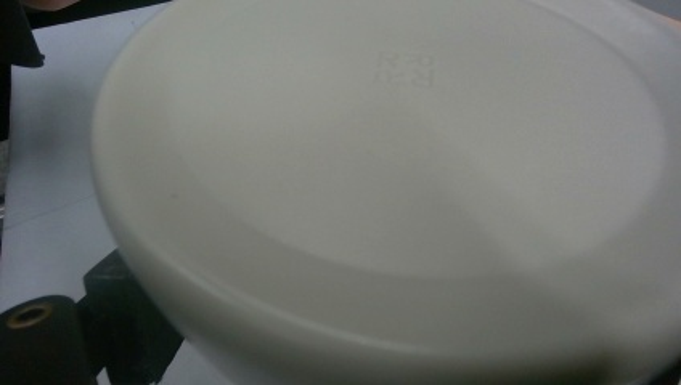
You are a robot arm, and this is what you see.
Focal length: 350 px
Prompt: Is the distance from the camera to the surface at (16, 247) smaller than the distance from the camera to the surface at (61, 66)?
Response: yes

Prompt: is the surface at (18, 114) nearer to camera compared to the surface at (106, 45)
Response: yes

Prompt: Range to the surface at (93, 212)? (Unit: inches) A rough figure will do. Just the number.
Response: 8

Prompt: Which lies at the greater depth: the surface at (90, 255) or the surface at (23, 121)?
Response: surface at (23, 121)

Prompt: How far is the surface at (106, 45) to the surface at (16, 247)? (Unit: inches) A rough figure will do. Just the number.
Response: 9

